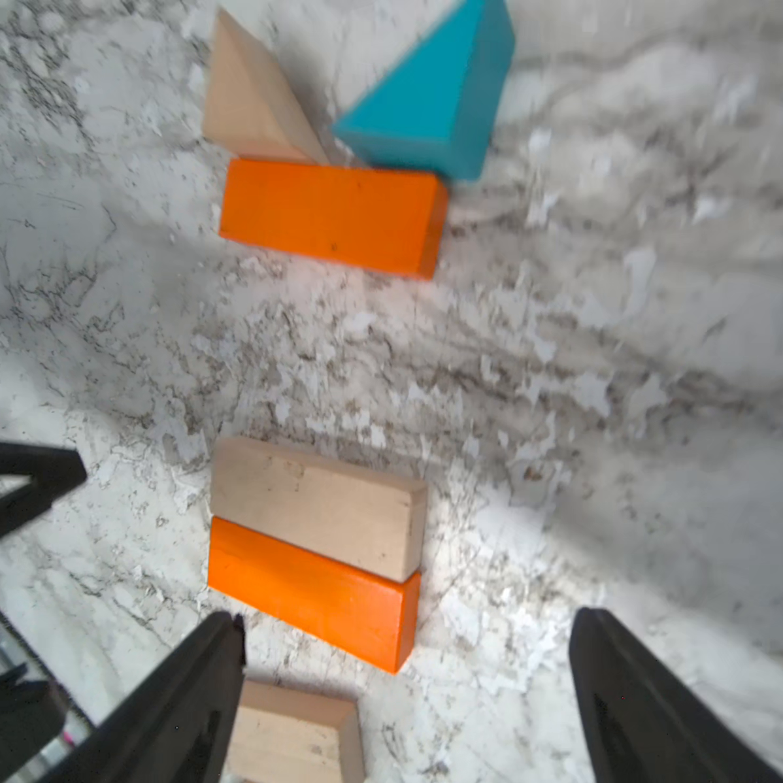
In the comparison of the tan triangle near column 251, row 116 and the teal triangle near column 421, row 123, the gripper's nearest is the teal triangle.
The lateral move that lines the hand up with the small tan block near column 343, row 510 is two centimetres to the left.
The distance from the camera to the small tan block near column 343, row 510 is fifteen centimetres.
